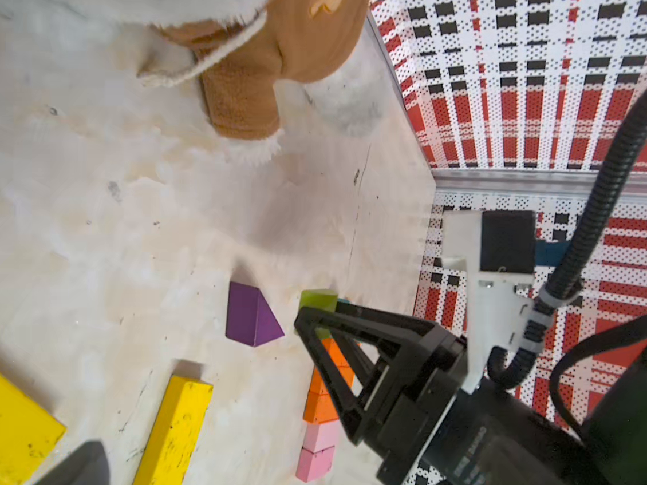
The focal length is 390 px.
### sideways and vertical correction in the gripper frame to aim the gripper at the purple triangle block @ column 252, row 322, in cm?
3 cm left, 9 cm down

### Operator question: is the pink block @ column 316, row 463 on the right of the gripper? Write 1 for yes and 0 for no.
1

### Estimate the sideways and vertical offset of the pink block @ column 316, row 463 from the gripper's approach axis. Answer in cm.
3 cm right, 31 cm down

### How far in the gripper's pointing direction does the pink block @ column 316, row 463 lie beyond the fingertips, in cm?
22 cm

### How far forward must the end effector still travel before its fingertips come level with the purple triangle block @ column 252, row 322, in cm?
16 cm

